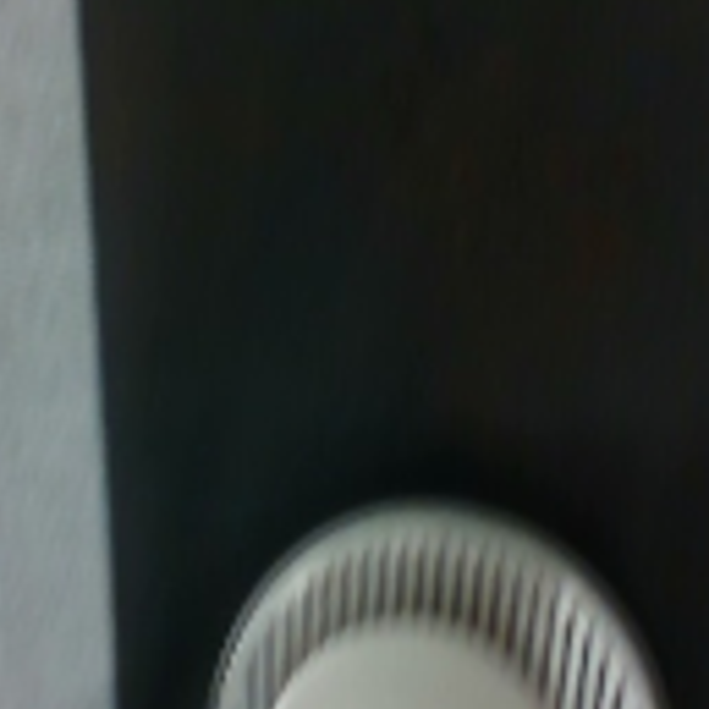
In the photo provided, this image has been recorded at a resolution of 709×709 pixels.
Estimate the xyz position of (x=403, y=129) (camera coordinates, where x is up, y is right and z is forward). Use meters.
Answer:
(0.043, 0.014, 0.389)

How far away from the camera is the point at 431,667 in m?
0.398

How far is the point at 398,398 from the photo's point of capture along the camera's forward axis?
0.418m

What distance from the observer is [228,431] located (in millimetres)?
428

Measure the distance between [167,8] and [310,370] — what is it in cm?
8.7

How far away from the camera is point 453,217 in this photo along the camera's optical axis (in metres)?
0.397

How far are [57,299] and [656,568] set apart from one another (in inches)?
7.73

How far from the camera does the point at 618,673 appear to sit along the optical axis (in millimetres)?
418

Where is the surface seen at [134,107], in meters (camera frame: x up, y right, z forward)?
(0.049, -0.065, 0.394)

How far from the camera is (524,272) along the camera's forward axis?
0.400m

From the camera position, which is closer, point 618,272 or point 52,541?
point 618,272

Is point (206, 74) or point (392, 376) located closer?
point (206, 74)

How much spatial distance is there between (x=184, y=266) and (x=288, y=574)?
0.071 m

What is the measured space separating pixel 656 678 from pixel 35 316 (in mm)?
214

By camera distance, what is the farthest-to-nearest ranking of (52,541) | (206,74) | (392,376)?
(52,541) > (392,376) > (206,74)

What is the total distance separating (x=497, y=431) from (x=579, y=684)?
0.188ft

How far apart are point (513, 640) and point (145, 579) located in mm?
124

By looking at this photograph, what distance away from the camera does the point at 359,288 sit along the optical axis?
0.407 m

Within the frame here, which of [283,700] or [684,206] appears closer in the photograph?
[684,206]

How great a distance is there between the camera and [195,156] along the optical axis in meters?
0.397

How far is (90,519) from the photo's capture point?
44.5 cm

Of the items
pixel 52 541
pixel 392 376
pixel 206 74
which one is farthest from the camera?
pixel 52 541

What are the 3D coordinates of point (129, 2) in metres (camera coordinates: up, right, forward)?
(0.067, -0.064, 0.383)
